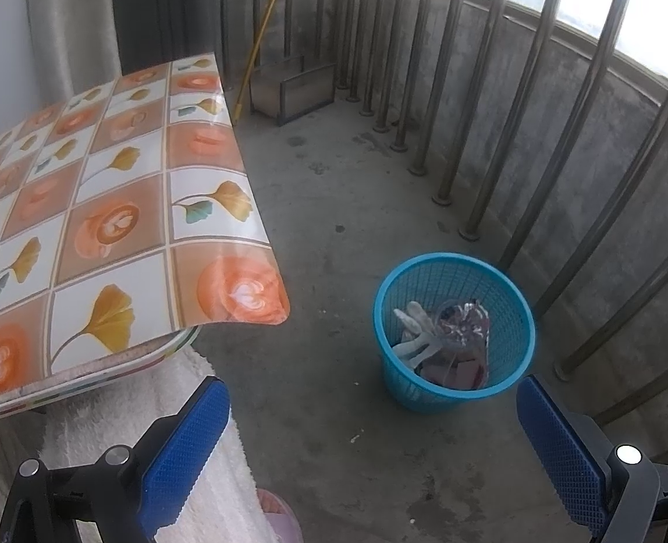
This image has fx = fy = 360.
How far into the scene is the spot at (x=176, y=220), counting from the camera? About 237 millimetres
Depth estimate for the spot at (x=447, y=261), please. About 589 millimetres
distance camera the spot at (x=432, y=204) About 1001 millimetres
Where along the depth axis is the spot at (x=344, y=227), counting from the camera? About 922 millimetres
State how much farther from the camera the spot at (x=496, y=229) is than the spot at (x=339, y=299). About 149 millimetres
